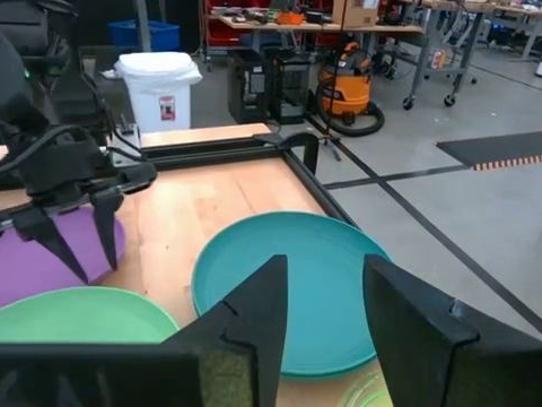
farther from viewpoint point (398,138) vs the teal plate seen at (321,288)	point (398,138)
farther from viewpoint point (296,136) vs point (527,237)	point (527,237)
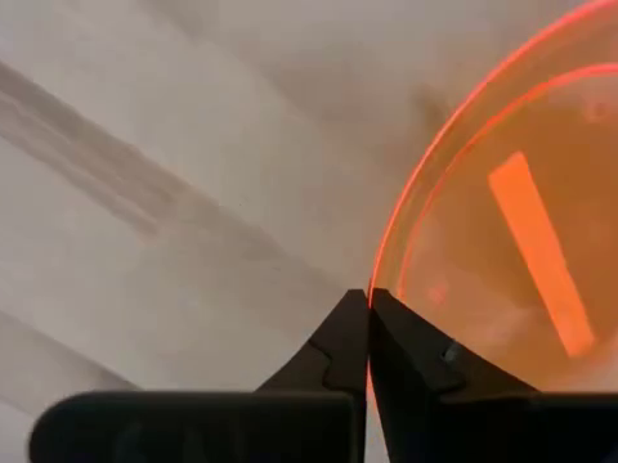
farther from viewpoint point (152,59) vs point (206,246)	point (206,246)
